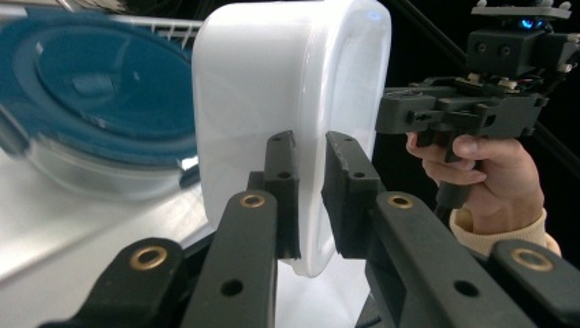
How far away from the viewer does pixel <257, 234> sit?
Roughly 62 millimetres.
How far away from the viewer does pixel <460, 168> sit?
Roughly 253 millimetres.
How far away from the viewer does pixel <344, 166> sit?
Roughly 87 millimetres.
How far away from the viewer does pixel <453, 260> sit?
Roughly 54 millimetres.
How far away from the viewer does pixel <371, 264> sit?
Roughly 81 millimetres.
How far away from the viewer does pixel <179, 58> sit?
Roughly 261 millimetres.
